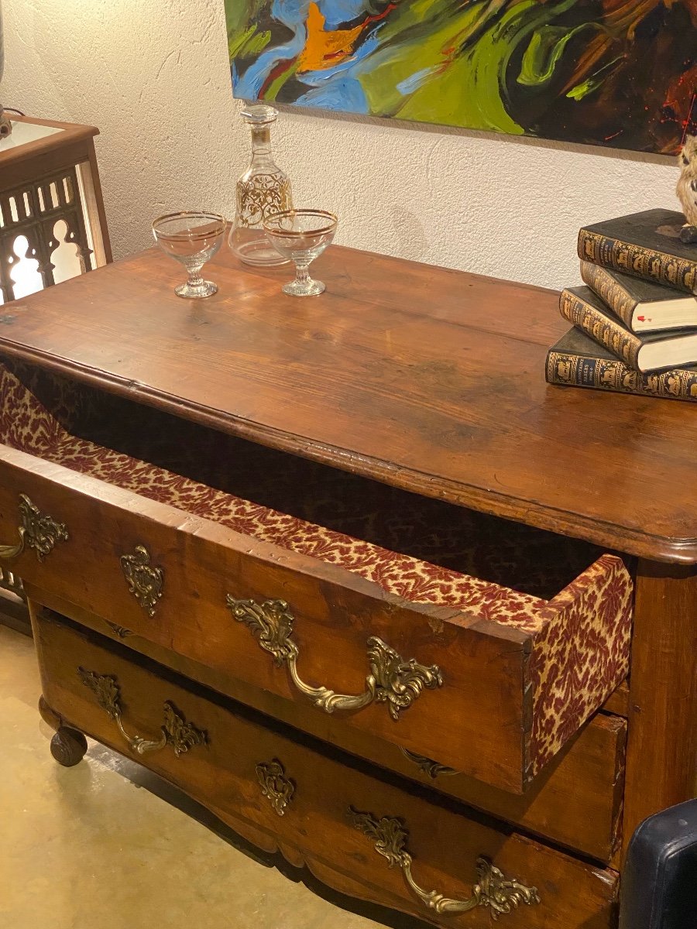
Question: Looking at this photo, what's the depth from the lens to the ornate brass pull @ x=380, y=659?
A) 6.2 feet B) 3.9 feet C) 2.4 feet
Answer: A

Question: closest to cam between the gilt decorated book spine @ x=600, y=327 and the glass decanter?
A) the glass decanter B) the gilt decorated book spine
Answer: B

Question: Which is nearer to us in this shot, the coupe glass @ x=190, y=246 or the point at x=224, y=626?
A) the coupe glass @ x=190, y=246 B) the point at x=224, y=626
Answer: B

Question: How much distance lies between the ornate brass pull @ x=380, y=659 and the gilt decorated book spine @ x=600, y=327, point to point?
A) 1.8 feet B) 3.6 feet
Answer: A

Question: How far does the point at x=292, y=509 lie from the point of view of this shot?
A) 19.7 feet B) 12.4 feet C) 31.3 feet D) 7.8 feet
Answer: D

